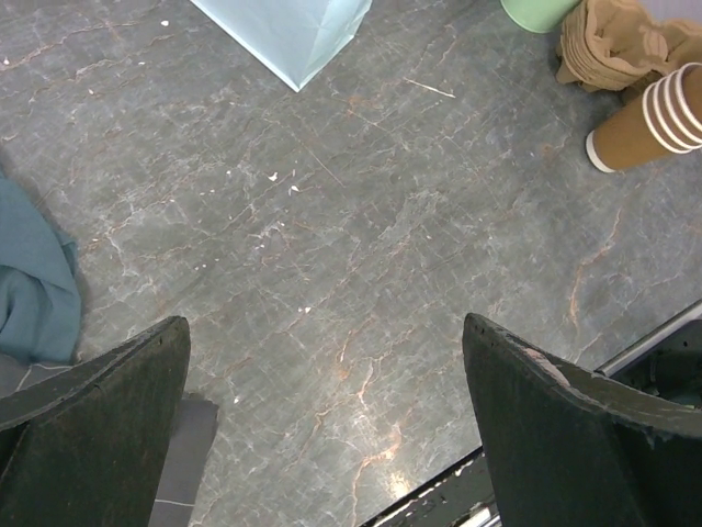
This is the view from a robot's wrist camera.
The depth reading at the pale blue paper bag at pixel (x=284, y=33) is 18.2 inches.
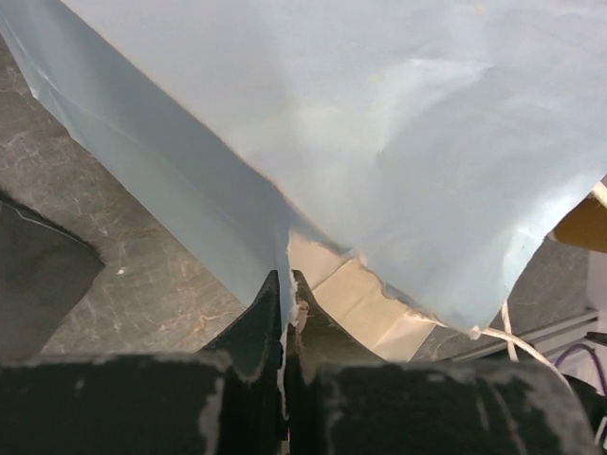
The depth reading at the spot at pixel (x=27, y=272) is 10.0 inches.
